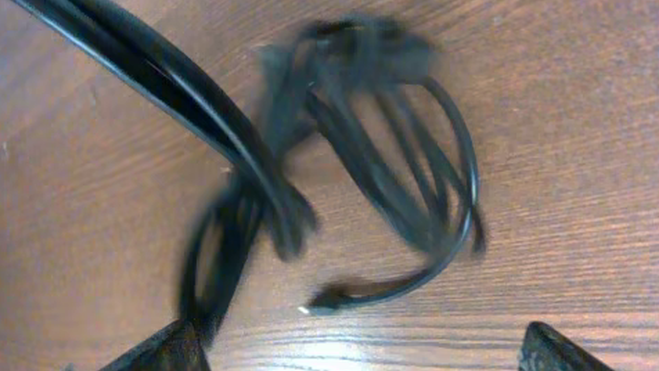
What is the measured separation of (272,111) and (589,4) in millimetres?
180

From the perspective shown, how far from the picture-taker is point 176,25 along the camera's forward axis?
32.7cm

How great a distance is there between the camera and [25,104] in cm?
48.9

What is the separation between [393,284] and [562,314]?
8.7cm

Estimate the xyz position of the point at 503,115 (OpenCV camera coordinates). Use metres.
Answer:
(0.080, -0.032, 0.200)

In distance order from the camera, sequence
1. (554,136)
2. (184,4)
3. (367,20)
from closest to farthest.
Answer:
(554,136)
(367,20)
(184,4)

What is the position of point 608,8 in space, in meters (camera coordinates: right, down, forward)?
(0.111, -0.070, 0.170)

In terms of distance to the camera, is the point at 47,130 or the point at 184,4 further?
the point at 47,130

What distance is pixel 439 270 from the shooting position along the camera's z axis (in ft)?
0.754

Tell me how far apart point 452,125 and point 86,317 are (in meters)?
0.436

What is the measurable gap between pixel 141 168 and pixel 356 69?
0.220 m

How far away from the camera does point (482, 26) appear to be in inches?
7.90

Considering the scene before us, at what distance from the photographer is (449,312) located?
0.752ft

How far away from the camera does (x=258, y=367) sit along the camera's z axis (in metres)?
0.325

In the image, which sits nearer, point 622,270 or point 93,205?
point 622,270

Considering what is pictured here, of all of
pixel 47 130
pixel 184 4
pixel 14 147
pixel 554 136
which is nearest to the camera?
pixel 554 136

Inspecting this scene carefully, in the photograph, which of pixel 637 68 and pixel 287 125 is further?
pixel 287 125

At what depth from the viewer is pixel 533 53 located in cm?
18.9

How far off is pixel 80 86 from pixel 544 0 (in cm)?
39.1

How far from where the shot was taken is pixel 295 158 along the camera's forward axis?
27.8cm

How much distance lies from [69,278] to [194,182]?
248 millimetres

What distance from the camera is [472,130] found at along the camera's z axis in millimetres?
210

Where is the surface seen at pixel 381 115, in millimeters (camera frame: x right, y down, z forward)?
(28, -37, 238)
